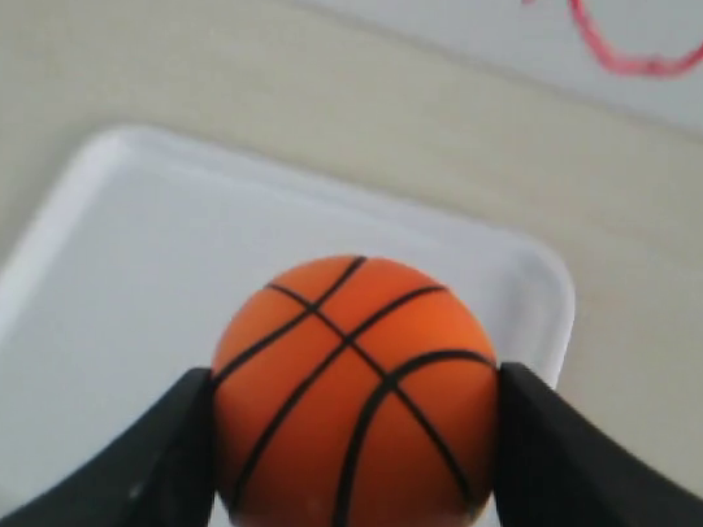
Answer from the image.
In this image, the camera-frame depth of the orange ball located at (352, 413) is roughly 9.6 centimetres.
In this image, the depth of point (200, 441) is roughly 10.1 centimetres.
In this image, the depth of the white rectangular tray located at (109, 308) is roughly 29.6 centimetres.
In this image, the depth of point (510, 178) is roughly 28.7 centimetres.
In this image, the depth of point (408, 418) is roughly 9.5 centimetres.
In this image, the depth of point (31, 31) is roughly 38.5 centimetres.
